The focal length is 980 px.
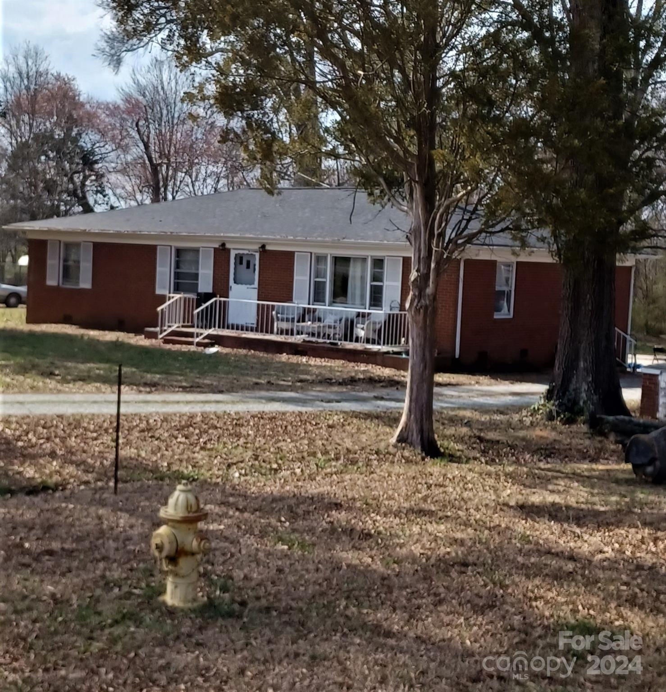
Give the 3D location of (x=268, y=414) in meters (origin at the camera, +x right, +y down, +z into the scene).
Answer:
(-0.87, 0.92, 13.23)

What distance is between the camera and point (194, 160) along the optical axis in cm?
4625

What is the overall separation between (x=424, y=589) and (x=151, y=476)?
3.78 metres

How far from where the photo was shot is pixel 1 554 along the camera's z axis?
6406mm

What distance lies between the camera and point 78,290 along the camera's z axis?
89.8 feet

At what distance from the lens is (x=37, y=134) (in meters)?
45.0

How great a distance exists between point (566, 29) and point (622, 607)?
6.84 meters

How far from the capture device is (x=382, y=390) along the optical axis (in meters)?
16.8

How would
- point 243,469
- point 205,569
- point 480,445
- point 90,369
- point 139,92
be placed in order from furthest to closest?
point 139,92 → point 90,369 → point 480,445 → point 243,469 → point 205,569

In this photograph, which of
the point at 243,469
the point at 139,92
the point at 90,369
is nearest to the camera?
the point at 243,469

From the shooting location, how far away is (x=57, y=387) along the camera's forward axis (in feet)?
46.9

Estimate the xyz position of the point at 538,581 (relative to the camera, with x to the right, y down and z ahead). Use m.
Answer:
(1.36, 1.56, 6.48)

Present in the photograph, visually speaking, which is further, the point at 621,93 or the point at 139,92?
the point at 139,92

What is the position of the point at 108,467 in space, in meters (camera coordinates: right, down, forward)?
(-2.15, 1.17, 9.39)

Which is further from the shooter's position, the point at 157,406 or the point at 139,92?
the point at 139,92

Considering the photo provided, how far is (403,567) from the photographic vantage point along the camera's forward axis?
6633 millimetres

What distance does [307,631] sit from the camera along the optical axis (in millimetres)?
5336

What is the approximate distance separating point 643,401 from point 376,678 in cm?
1184

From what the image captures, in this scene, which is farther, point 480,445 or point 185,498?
point 480,445

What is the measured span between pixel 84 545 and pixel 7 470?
103 inches

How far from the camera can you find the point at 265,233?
77.3 ft

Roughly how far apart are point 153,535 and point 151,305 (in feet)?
68.7

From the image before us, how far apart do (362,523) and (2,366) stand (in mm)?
9993
